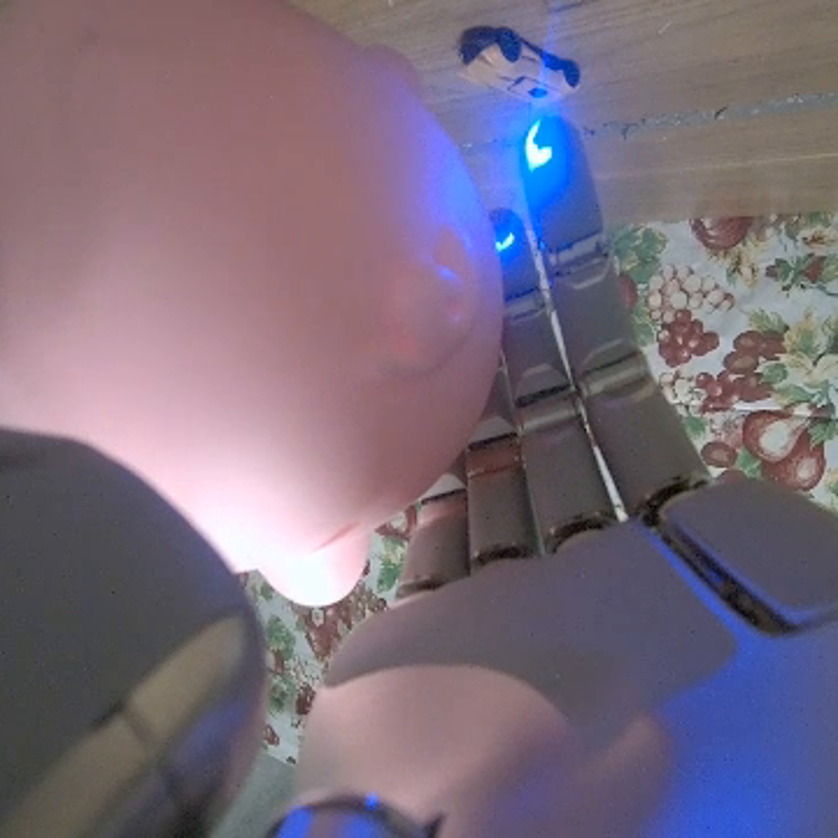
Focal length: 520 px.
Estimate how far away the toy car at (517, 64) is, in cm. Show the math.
True size ~ 6.8 cm
Opposite edges: (456, 44), (578, 84)
Size in pixels = sqrt((578 - 456)**2 + (84 - 44)**2) = 128 px
Depth = focal length * true size / size in pixels = 520 * 6.8 / 128 = 27.6 cm
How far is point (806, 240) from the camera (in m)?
0.537
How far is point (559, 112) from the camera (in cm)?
33.8
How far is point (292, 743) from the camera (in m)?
0.951
